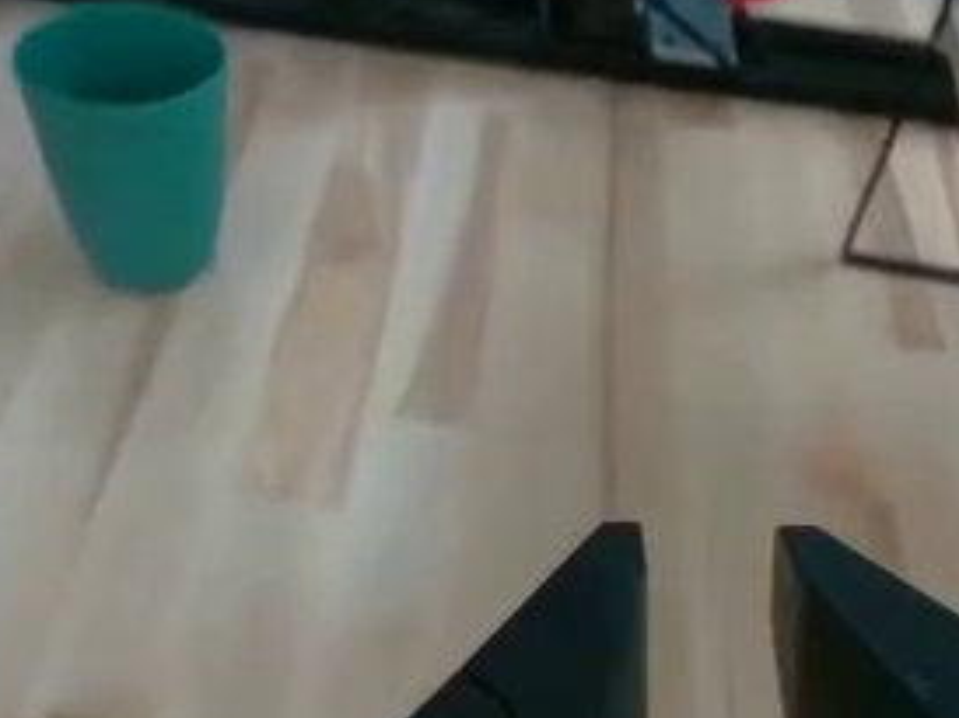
Prompt: How long is the dark green cup at (x=124, y=61), as best you can tell, in metres?
Response: 0.117

